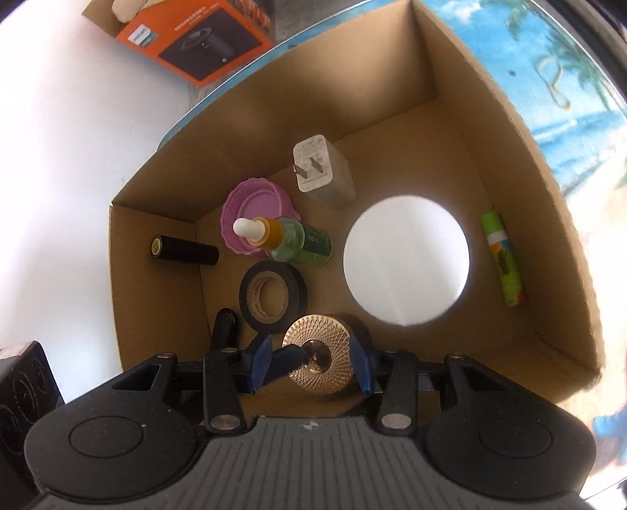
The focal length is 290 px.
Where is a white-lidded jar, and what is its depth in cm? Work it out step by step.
Location: (406, 259)
Endpoints: (396, 196), (416, 325)
Apparent size = √((416 − 396)² + (325 − 196)²) = 131 px
Physical size ≈ 5.0 cm
Distance = focal length × physical size ÷ apparent size = 290 × 5.0 ÷ 131 = 11.1 cm
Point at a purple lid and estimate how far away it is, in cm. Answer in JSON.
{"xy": [255, 204], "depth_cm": 26.5}
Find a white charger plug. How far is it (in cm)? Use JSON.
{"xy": [323, 173], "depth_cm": 19.2}
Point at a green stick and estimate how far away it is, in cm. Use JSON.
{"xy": [504, 259], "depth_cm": 16.2}
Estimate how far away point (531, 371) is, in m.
0.110
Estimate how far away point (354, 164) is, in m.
0.232
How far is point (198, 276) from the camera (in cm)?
30.2
